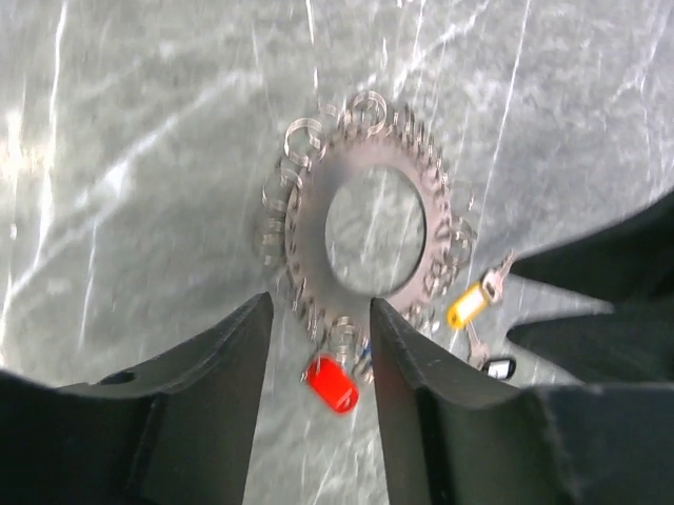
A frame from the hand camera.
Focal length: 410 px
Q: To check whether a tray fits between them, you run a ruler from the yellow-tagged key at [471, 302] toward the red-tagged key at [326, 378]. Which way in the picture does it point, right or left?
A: left
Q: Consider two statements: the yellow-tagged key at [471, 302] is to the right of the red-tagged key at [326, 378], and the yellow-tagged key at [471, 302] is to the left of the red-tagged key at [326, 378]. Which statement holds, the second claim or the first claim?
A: the first claim
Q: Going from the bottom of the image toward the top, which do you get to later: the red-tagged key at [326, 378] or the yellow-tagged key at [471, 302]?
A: the yellow-tagged key
